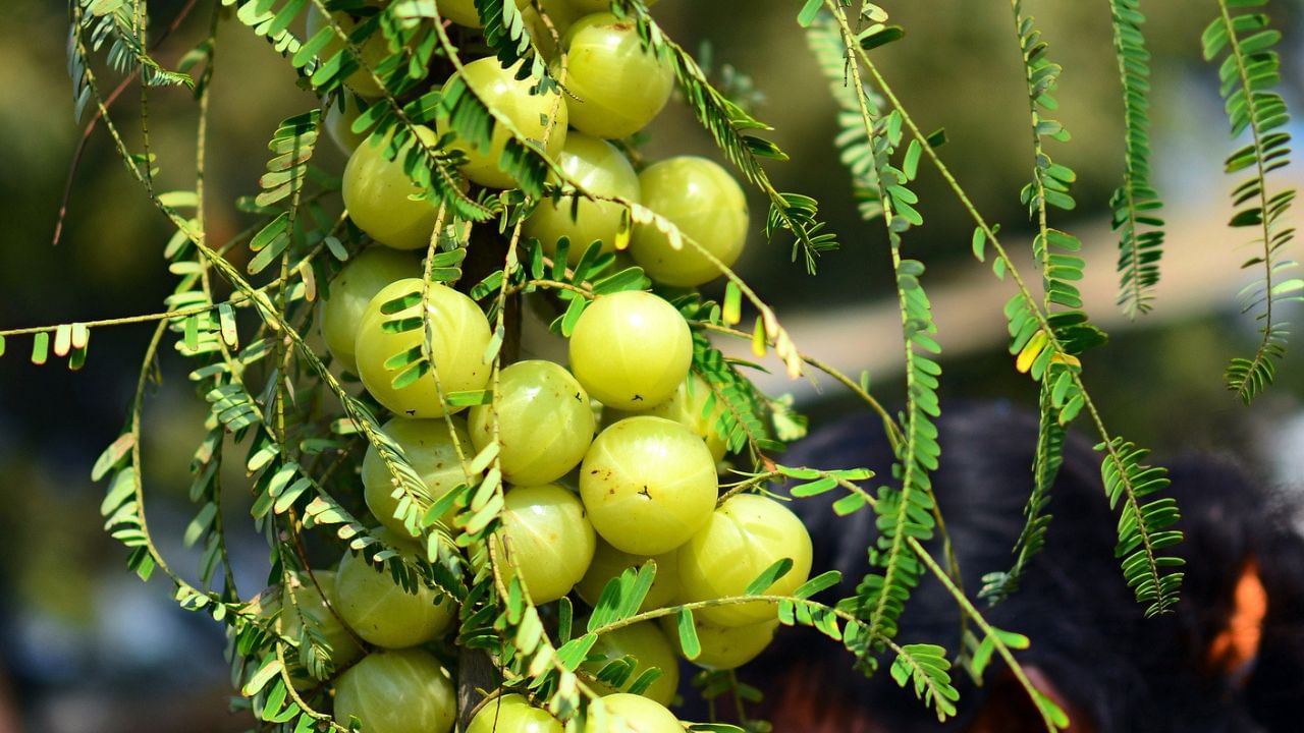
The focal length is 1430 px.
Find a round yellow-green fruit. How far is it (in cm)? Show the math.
Pixel: (445, 348)
Edges: (363, 384), (483, 314)
Apparent size = sqrt((483 - 363)^2 + (384 - 314)^2) = 139 px
Actual size ≈ 3.1 cm
Depth = focal length * actual size / apparent size = 1430 * 3.1 / 139 = 31.9 cm
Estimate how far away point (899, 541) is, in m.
0.298
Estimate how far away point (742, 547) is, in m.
0.336
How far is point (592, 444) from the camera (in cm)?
33.9
